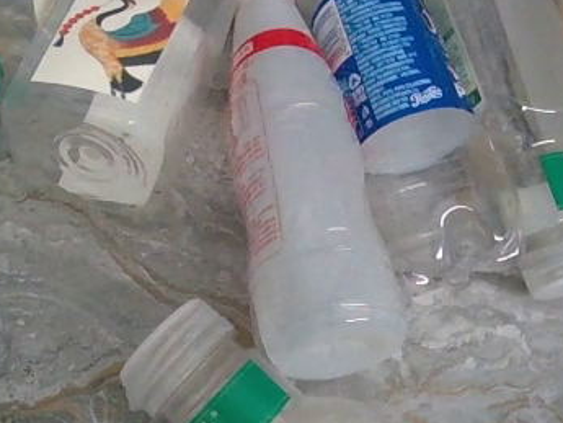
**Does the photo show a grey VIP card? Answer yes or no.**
no

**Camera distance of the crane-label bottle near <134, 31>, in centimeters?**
23.7

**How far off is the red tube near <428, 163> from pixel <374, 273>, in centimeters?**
red tube not found

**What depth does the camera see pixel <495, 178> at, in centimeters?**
30.7

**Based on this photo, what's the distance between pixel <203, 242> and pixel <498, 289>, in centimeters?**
14.2

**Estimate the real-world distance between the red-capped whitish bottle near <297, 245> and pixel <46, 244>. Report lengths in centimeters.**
10.3

